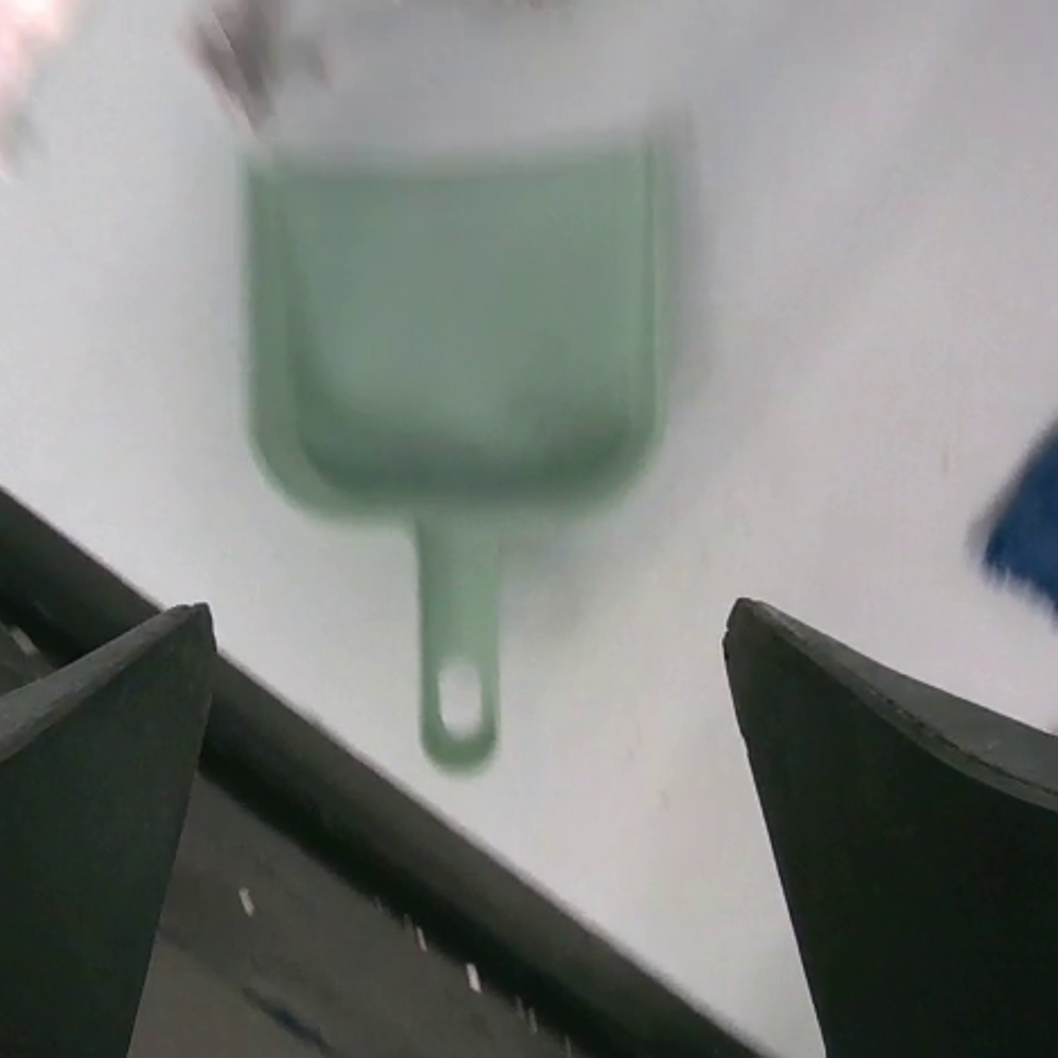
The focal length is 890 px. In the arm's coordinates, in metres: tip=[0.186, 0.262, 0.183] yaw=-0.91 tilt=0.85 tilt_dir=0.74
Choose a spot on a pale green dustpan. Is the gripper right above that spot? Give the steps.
Pale green dustpan: at (456, 319)
Where the gripper would land: (517, 553)
Offset right in the image ≈ -0.020 m
Offset up in the image ≈ 0.082 m
Image right, in the arm's axes = (cos(yaw), sin(yaw)) = (cos(-0.91), sin(-0.91)) = (0.614, -0.790)
Image up, in the arm's axes = (-sin(yaw), cos(yaw)) = (0.790, 0.614)
Move = offset right · image right + offset up · image up = -0.020 · (0.614, -0.790) + 0.082 · (0.790, 0.614) = (0.053, 0.066) m
New position = tip + move = (0.186, 0.262) + (0.053, 0.066) = (0.239, 0.328) m
Length of the move = √(0.053² + 0.066²) = 0.085 m
Lined up (within 0.02 m)? 0.085 ≥ 0.02, so no
